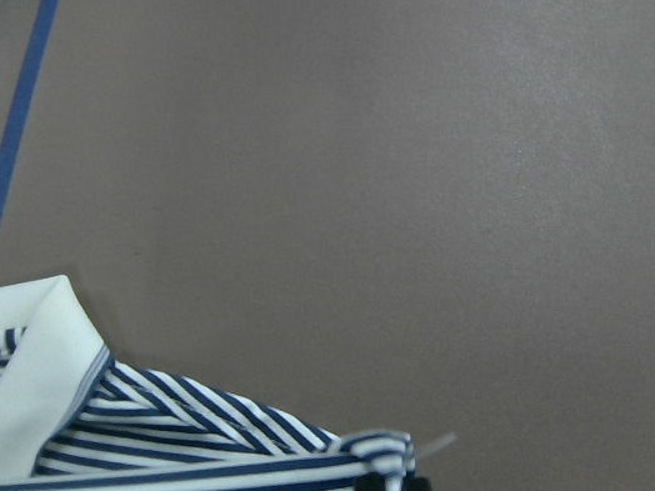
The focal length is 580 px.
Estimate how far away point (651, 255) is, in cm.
23.0
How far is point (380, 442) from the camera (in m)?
0.200
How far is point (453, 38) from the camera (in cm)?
27.1
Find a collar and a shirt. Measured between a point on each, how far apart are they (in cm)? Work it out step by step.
Collar: at (59, 357), depth ≈ 23.5 cm
Shirt: at (48, 419), depth ≈ 22.9 cm
Difference in the image plane ≈ 2.3 cm
Depth difference = 23.5 - 22.9 = 0.6 cm
Total distance = √(difference in the image plane² + depth difference²) = √(2.3² + 0.6²) = 2.4 cm
